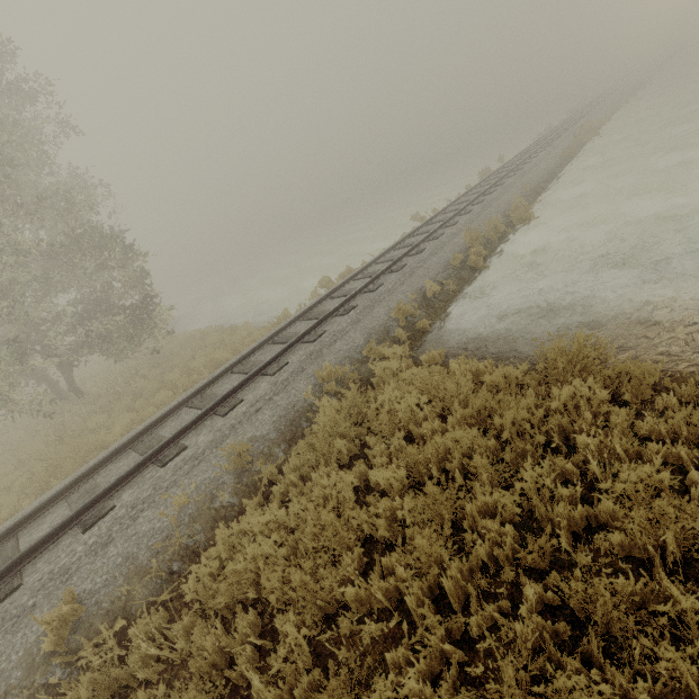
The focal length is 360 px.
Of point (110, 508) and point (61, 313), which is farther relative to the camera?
point (61, 313)

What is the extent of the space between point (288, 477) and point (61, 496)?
16.8ft

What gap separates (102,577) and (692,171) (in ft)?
60.1

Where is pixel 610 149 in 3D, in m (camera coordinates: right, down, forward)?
(14.89, -11.43, 20.43)

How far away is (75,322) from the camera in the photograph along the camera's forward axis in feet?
47.0

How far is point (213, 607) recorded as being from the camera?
13.4ft

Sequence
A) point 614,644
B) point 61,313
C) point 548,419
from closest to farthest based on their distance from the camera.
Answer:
point 614,644, point 548,419, point 61,313

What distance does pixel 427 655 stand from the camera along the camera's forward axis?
2.89m

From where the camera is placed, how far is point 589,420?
3.95m

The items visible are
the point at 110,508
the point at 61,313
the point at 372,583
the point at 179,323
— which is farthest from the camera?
the point at 179,323

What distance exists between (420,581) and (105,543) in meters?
4.97

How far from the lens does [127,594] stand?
468 cm

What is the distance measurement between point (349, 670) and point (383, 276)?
32.5ft

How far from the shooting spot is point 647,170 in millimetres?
13987

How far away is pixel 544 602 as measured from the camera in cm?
307

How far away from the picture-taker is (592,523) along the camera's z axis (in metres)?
3.40

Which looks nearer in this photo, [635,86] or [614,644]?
[614,644]

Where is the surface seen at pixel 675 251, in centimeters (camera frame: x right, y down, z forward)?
(671, -201, 735)

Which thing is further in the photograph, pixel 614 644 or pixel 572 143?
pixel 572 143

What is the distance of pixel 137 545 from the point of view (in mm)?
5220

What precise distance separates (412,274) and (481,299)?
2.69 m

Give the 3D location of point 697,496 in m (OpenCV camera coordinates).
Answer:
(3.01, 1.28, 3.09)
